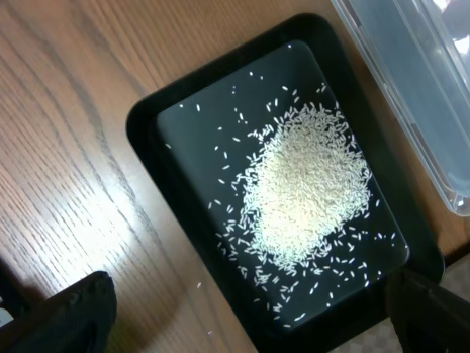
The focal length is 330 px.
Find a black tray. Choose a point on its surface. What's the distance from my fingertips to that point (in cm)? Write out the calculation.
Where the fingertips would meet: at (245, 287), depth ≈ 9.5 cm
Black tray: at (294, 56), depth ≈ 30.0 cm
Forward = object depth - fingertip depth = 30.0 - 9.5 = 20.5 cm
Right of the fingertips ≈ 4.3 cm
Down from the fingertips ≈ -13.9 cm
Straight-line distance = √(forward² + right² + down²) = √(20.5² + 4.3² + (-13.9)²) = 25.1 cm
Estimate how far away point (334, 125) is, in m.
0.31
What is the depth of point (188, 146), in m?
0.30
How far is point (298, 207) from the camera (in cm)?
31.5
